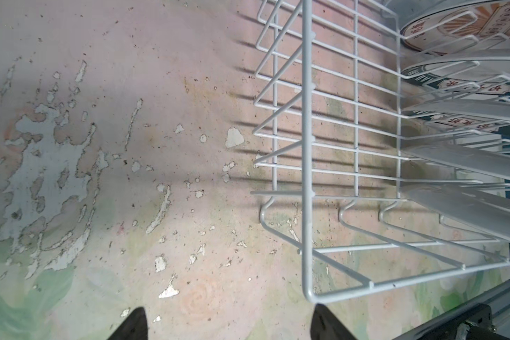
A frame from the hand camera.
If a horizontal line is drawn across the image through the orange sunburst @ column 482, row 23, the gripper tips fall below it.
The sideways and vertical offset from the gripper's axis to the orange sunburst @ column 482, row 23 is 11.3 in to the right and 4.6 in up.
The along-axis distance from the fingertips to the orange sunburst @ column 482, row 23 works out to 9.5 in.
